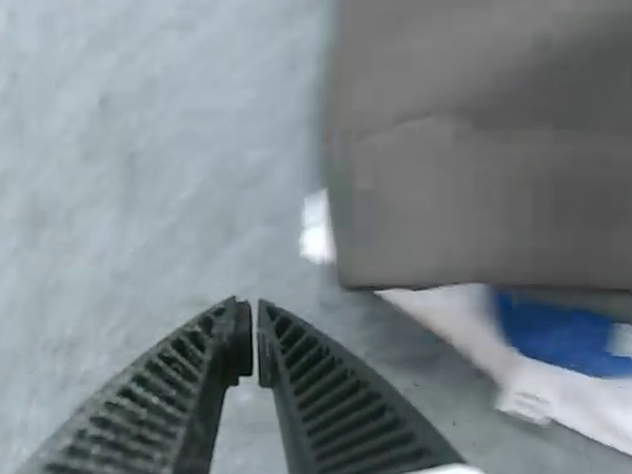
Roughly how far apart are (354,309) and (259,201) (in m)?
0.048

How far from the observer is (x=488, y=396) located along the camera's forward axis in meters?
0.185

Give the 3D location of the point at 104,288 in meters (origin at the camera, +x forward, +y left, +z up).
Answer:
(0.174, 0.067, -0.016)

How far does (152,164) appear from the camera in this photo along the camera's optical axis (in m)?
0.186

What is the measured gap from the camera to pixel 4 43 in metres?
0.190

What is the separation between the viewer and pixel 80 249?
0.176 meters

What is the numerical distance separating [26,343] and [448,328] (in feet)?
0.434

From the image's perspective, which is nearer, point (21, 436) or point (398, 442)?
point (398, 442)

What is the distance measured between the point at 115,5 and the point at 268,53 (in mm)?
57

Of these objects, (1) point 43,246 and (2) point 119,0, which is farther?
(2) point 119,0

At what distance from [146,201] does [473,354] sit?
11.8 centimetres

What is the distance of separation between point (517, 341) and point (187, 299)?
0.344ft

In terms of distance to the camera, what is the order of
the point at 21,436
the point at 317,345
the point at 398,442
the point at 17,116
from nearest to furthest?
the point at 398,442, the point at 317,345, the point at 21,436, the point at 17,116

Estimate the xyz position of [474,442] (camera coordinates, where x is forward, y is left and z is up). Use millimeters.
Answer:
(180, -50, -65)

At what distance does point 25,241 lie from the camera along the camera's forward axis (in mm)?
174

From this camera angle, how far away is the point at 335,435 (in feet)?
0.301

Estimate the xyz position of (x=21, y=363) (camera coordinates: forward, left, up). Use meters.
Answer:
(0.166, 0.089, -0.038)

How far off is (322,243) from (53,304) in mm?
87

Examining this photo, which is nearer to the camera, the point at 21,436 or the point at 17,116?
the point at 21,436

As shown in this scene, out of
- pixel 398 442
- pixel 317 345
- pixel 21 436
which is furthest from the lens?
pixel 21 436

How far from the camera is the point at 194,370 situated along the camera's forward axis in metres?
0.106

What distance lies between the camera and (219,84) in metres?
0.197

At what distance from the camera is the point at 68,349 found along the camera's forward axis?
16.8 cm
